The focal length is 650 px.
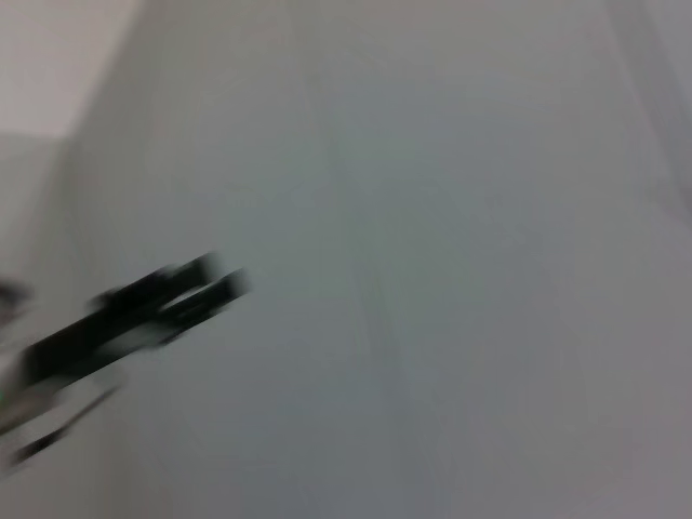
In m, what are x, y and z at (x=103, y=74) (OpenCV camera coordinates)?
(-0.340, -0.254, 0.898)

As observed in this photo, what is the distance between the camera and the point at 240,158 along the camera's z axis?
66.3 centimetres

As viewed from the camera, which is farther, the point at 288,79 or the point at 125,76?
the point at 125,76

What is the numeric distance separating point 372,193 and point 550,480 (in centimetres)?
25.0

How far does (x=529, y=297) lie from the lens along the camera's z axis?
42.2cm

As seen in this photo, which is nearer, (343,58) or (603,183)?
(603,183)

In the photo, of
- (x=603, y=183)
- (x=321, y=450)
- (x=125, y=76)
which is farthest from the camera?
(x=125, y=76)

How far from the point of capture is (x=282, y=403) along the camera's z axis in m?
0.597

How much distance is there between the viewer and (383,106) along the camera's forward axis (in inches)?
20.68

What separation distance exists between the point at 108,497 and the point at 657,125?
729 mm

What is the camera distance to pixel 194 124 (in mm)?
729

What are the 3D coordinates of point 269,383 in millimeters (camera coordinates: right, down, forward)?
(-78, 114, 610)

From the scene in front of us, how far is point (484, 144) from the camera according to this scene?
1.487 ft

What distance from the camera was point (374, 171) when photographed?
0.528 meters

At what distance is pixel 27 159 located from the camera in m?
0.943

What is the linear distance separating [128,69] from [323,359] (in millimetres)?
510

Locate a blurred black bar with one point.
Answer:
(142,309)

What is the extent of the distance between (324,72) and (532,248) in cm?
26.1
